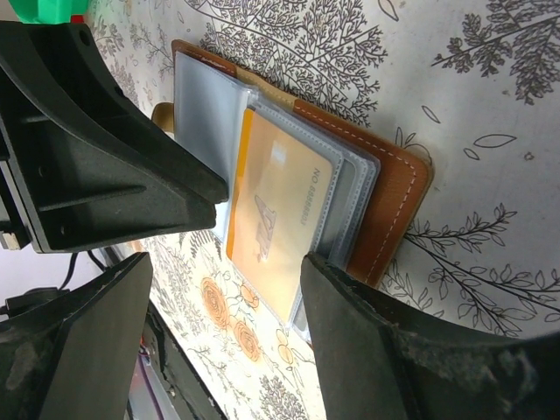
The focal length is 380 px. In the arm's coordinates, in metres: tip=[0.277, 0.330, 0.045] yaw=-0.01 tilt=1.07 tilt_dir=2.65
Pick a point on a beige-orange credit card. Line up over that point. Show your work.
Beige-orange credit card: pixel (283, 172)
Spot straight below the gripper: (288, 238)
Gap right in the picture: about -0.004 m
Gap up in the picture: about 0.029 m
Picture right, in the arm's axes = (cos(yaw), sin(yaw)) = (cos(-0.01), sin(-0.01)) = (1.000, -0.010)
Picture up, in the arm's axes = (-sin(yaw), cos(yaw)) = (0.010, 1.000)
Move = gap right * picture right + gap up * picture up = -0.004 * (1.000, -0.010) + 0.029 * (0.010, 1.000) = (-0.004, 0.029) m
Target = tip + move = (0.277, 0.330) + (-0.004, 0.029) = (0.273, 0.359) m
Distance to move = sqrt((-0.004)^2 + 0.029^2) = 0.029 m
Lined up already (within 0.02 m)? 0.029 >= 0.02, so no
